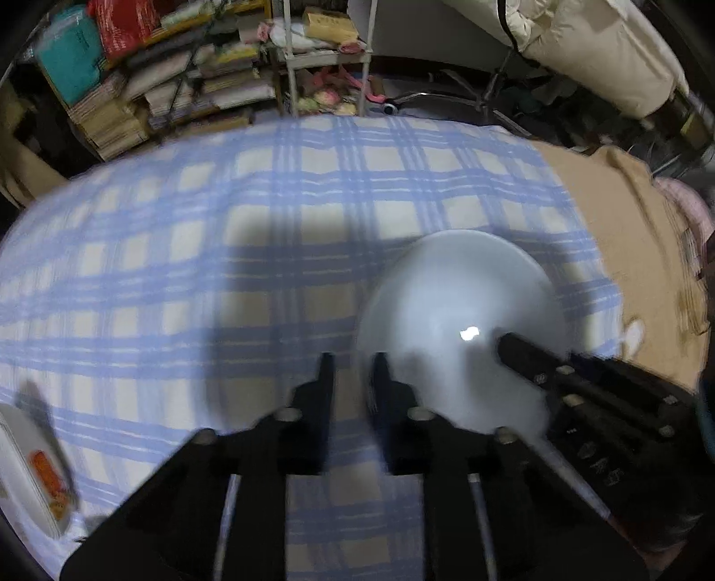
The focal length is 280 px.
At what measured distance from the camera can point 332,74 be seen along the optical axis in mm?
704

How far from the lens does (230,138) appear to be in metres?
0.199

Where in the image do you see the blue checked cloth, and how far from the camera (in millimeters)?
(267, 250), 165 millimeters

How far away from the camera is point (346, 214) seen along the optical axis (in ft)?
0.584

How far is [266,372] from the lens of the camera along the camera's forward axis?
14.3 centimetres

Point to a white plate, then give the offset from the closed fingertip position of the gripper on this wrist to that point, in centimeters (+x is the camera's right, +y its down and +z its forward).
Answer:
(455,304), offset (5.6, -2.7, 1.4)

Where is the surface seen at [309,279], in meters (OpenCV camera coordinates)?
(-0.026, -0.007, 0.163)

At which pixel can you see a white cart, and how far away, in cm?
(325,58), 45.0 cm

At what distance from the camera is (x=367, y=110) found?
0.773 metres

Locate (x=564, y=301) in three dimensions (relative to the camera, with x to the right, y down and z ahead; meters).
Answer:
(0.154, 0.008, 0.159)

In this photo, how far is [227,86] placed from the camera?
1.948 feet

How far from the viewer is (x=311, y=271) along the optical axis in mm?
165

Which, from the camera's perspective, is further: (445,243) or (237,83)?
(237,83)

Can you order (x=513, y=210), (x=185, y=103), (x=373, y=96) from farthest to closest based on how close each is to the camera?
(x=373, y=96) > (x=185, y=103) > (x=513, y=210)

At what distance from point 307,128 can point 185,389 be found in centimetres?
21.6

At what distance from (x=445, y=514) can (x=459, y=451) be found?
0.022 meters

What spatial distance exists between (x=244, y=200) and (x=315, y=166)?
58 mm

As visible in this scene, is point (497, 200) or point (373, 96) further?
point (373, 96)

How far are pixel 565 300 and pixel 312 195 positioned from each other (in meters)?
0.199

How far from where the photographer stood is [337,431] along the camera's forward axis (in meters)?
0.137
